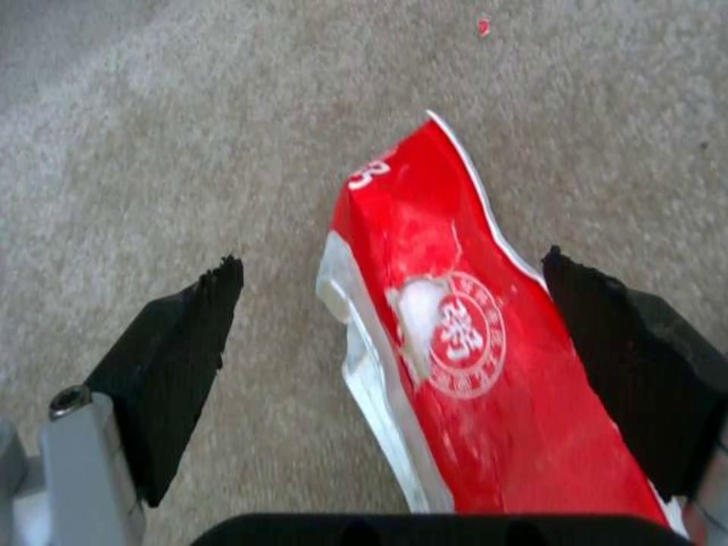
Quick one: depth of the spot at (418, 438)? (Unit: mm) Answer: About 137 mm
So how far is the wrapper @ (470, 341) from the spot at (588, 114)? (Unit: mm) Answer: About 119 mm
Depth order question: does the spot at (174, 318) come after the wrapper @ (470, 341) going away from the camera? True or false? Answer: False
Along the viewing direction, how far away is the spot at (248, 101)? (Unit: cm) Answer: About 23.8 cm
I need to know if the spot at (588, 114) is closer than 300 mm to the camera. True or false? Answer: True
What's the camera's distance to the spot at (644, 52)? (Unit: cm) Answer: About 18.9 cm
